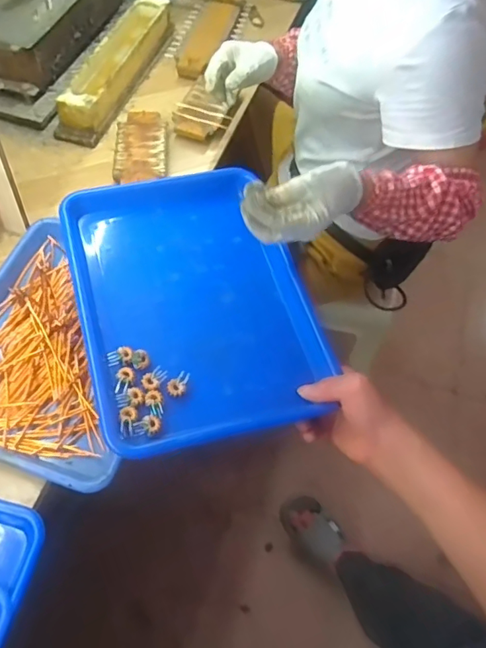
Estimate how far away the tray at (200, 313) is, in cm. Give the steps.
Endpoints: (176, 177), (227, 438)
True size ≈ 30.1 cm
Size in pixels = √((227 - 176)² + (438 - 177)²) = 266 px
Focal length ≈ 510 px
Distance from the camera = focal length · true size / size in pixels = 510 · 30.1 / 266 = 57.7 cm
